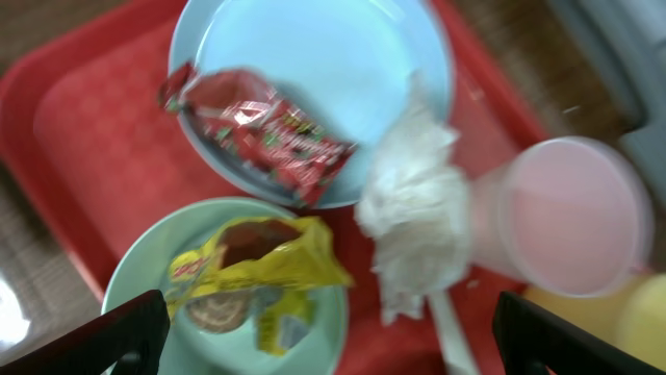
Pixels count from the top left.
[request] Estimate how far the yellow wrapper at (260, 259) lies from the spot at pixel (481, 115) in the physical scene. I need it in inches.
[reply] 7.9
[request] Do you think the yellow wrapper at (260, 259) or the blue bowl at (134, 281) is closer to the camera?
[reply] yellow wrapper
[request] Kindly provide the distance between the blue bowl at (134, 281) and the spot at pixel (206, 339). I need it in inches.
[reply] 2.3
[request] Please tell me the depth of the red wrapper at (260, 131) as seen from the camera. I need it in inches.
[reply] 7.7
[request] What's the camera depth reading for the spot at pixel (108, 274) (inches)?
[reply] 8.0
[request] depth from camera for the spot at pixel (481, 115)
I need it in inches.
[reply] 10.1
